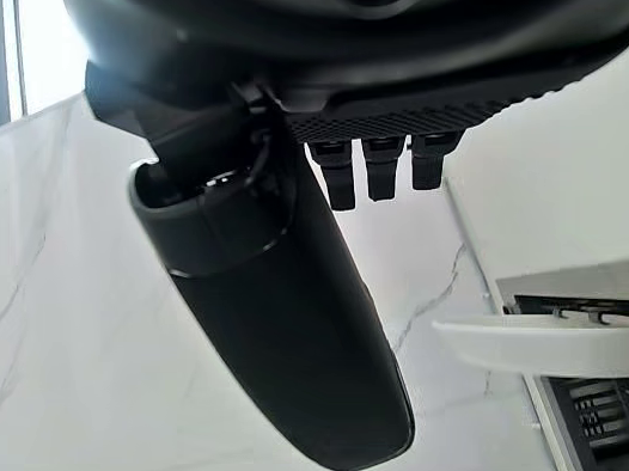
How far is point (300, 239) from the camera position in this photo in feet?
0.227

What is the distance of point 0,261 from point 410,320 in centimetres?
87.4

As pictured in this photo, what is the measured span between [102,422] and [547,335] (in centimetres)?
76.8

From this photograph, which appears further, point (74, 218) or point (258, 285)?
point (74, 218)

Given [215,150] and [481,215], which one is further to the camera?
[481,215]

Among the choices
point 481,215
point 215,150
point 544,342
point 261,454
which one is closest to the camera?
point 215,150

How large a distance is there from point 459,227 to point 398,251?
4.12 inches

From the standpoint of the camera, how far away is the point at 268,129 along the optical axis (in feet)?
0.213

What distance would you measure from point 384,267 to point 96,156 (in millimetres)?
646

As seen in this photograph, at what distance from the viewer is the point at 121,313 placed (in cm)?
71.2

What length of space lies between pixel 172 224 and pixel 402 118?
0.153 feet

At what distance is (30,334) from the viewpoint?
2.528ft

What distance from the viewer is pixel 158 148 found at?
0.062 metres

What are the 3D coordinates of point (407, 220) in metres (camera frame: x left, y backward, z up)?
(-0.157, -0.602, 0.026)

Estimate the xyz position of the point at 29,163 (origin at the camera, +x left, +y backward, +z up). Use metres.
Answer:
(0.630, -0.826, 0.161)

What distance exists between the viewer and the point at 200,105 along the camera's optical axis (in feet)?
0.192

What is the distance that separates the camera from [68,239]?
77.0 cm

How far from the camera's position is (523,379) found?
0.523 m

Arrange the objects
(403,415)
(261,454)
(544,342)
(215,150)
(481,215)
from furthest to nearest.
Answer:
(261,454) > (481,215) > (544,342) > (403,415) > (215,150)

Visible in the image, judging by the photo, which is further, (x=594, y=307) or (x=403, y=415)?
(x=594, y=307)

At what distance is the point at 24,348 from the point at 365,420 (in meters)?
0.934

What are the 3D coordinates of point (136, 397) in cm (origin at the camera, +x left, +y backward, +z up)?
(32.0, -67.8, -29.3)

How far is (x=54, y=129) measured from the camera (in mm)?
819
